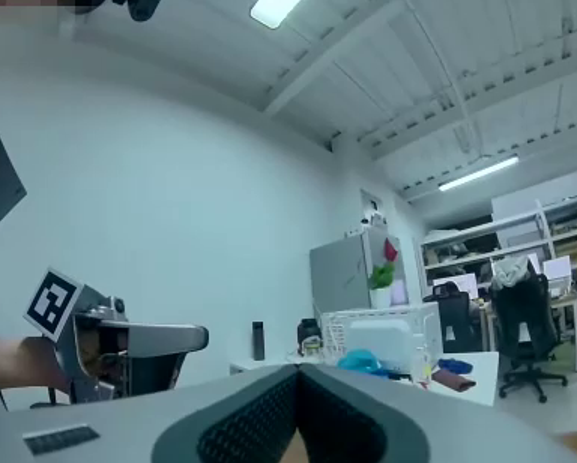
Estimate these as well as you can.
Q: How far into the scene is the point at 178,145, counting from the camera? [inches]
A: Close to 50.8 inches.
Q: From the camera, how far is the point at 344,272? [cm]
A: Maybe 144.6 centimetres.
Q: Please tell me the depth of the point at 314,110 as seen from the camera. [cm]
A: Roughly 207.4 centimetres from the viewpoint.
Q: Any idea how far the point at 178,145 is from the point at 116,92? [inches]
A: roughly 20.8 inches
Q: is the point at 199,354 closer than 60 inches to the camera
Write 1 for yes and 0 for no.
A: 1
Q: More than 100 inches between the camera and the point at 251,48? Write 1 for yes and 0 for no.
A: 0
